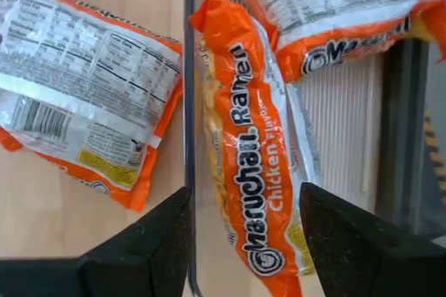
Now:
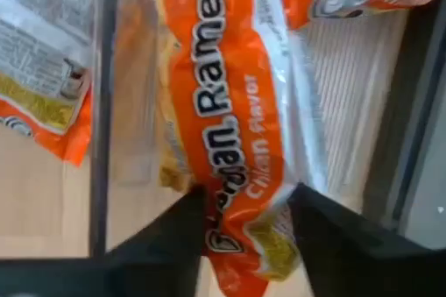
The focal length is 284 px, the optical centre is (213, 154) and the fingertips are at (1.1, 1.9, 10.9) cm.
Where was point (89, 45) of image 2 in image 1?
[147, 128]
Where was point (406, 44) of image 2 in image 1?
[389, 74]
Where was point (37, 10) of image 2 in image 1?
[116, 112]
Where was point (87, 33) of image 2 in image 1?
[145, 120]
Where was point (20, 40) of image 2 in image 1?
[106, 132]
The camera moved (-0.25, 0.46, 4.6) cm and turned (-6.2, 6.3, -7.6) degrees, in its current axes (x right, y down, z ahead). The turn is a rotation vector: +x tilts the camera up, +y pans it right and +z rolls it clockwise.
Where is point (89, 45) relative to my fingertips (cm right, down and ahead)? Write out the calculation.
Same point in image 1: (147, 128)
Lens distortion: small
Corrected for the turn = (147, 128) rotated by (6.2, -6.3, 7.6) degrees = (118, 84)
Disparity in y = 84 - 45 = 39 px
Pixels from centre = 84 - 154 = -70 px
Depth = (focal length * move down - pixels from centre * move ahead) / disparity = (284 * 0.46 - (-70) * 4.6) / 39 = (130.64 - (-322)) / 39 = 452.64 / 39 = 11.6 cm
Right of the camera = (x - centre x) * depth / focal length = (89 - 213) * 11.6 / 284 = -5.1 cm
Down from the camera = (y - centre y) * depth / focal length = (45 - 154) * 11.6 / 284 = -4.5 cm
From the fingertips = (right, down, depth) - fingertips = (-5.1, -4.5, 11.6) - (1.1, 1.9, 10.9) = (-6.2, -6.4, 0.7) cm
Between the fingers? no
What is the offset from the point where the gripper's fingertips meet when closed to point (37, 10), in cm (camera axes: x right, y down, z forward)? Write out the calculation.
Same point in image 1: (116, 112)
Lens distortion: small
Corrected for the turn = (116, 112) rotated by (6.2, -6.3, 7.6) degrees = (86, 62)
Disparity in y = 62 - 10 = 52 px
Pixels from centre = 62 - 154 = -92 px
Depth = (focal length * move down - pixels from centre * move ahead) / disparity = (284 * 0.46 - (-92) * 4.6) / 52 = (130.64 - (-423.2)) / 52 = 553.84 / 52 = 10.7 cm
Right of the camera = (x - centre x) * depth / focal length = (37 - 213) * 10.7 / 284 = -6.6 cm
Down from the camera = (y - centre y) * depth / focal length = (10 - 154) * 10.7 / 284 = -5.4 cm
From the fingertips = (right, down, depth) - fingertips = (-6.6, -5.4, 10.7) - (1.1, 1.9, 10.9) = (-7.7, -7.3, -0.2) cm
Between the fingers? no
